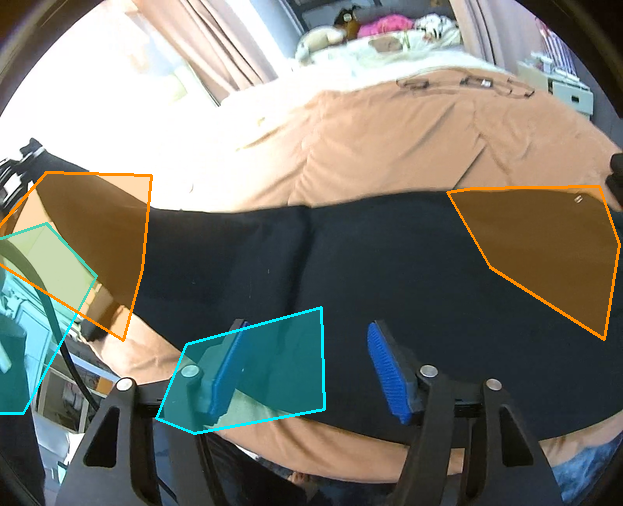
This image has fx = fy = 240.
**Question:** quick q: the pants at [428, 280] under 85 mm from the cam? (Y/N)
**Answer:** N

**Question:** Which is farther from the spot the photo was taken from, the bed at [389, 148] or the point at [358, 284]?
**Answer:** Checking the bed at [389, 148] against the point at [358, 284], the farther from the camera turns out to be the bed at [389, 148].

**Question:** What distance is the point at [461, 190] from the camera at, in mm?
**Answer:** In camera coordinates, the point at [461, 190] has a depth of 238 mm.

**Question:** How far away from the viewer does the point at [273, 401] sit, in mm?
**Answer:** The point at [273, 401] lies at roughly 205 mm from the camera.

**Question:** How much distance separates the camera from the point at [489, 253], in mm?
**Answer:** In camera coordinates, the point at [489, 253] has a depth of 186 mm.

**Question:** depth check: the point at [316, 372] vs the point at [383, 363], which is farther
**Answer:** Between the point at [316, 372] and the point at [383, 363], the one lying at greater depth is the point at [316, 372].

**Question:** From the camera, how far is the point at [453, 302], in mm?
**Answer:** The point at [453, 302] appears at a camera distance of 182 mm.

